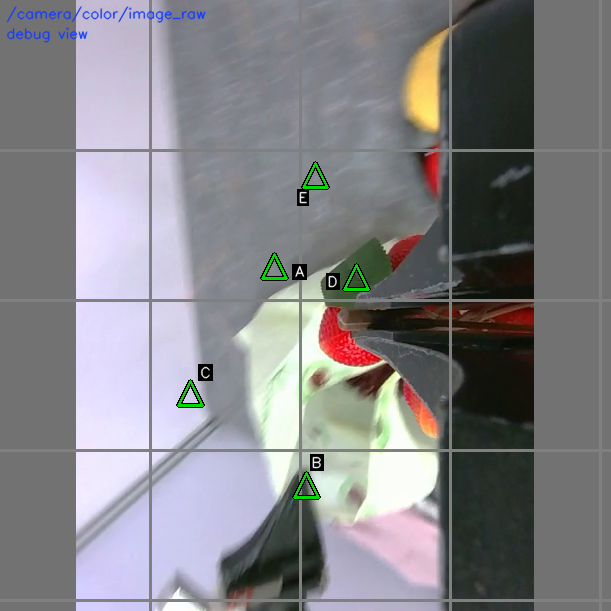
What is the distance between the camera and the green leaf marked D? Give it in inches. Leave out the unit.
6.8
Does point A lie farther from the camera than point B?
Yes.
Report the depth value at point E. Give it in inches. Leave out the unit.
21.6
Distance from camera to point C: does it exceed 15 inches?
Yes.
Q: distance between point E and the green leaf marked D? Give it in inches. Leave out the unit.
16.2
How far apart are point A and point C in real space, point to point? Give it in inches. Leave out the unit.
18.7
